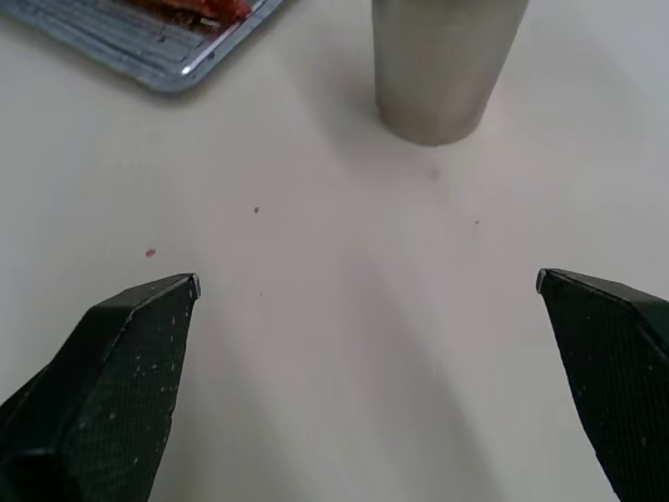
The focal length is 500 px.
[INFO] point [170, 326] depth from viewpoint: 8.8 centimeters
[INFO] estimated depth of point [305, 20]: 27.1 centimeters
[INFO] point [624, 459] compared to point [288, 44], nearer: point [624, 459]
